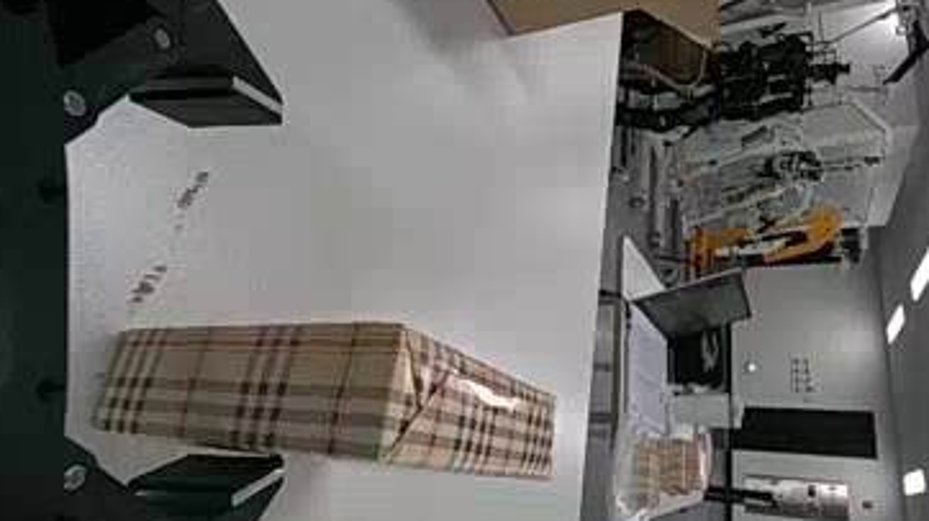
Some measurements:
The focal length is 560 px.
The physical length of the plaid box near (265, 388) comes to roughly 139 millimetres.
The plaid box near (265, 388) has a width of 31 millimetres.
